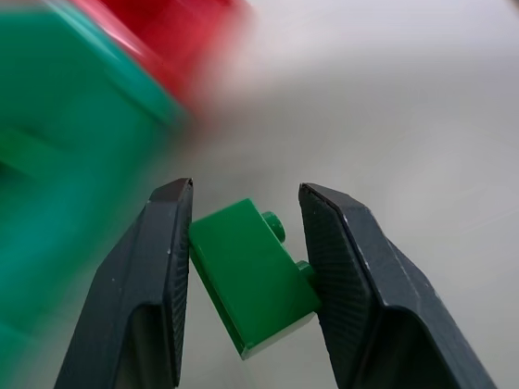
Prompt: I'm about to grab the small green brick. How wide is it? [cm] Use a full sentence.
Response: The physical width of the small green brick comes out to 2.2 centimetres.

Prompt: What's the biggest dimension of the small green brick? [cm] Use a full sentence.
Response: The length of the small green brick is about 3.4 centimetres.

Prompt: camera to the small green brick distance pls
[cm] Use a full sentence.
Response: The small green brick has a depth from the camera of 8.6 centimetres.

